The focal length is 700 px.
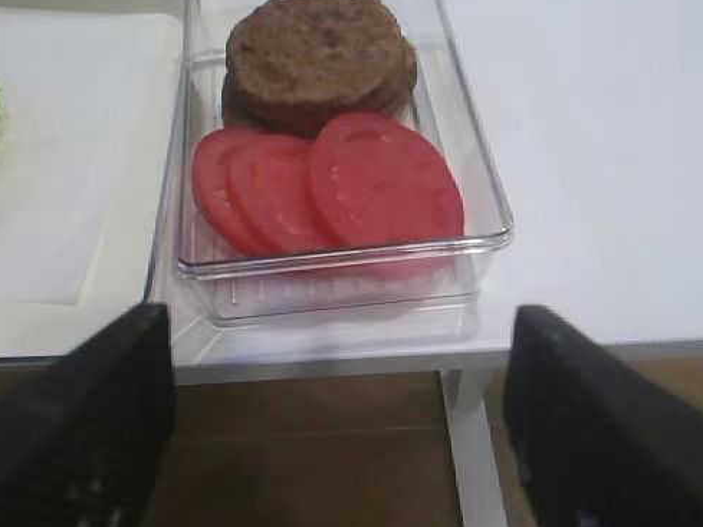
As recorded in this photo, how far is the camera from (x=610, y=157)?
1.180 feet

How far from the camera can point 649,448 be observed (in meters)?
0.075

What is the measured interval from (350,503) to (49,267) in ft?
2.528

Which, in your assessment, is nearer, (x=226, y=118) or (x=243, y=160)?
(x=243, y=160)

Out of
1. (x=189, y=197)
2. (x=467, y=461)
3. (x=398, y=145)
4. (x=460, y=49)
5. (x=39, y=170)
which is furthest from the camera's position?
(x=467, y=461)

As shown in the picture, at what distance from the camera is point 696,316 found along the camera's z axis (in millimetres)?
309

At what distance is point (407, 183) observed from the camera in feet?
1.027

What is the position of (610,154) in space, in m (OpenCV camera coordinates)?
(0.133, -0.056, 0.361)

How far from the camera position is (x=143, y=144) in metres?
0.362

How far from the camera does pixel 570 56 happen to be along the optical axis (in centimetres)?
40.2

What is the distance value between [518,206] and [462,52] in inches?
4.48

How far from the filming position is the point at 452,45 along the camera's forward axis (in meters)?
0.338

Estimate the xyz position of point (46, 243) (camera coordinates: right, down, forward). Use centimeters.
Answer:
(-14.2, -1.0, 32.7)

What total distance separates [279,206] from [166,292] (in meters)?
0.067

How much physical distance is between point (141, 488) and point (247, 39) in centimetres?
27.6

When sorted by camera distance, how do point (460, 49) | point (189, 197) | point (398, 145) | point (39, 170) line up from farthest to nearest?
point (460, 49) > point (39, 170) > point (398, 145) > point (189, 197)

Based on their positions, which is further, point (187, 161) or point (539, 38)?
point (539, 38)

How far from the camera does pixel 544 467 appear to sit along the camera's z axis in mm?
106

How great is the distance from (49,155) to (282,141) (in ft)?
0.424

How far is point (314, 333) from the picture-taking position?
0.303 meters

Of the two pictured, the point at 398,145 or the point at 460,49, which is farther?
the point at 460,49

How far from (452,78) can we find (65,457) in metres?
0.334

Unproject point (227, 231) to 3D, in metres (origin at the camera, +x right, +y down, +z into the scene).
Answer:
(-0.050, -0.013, 0.284)
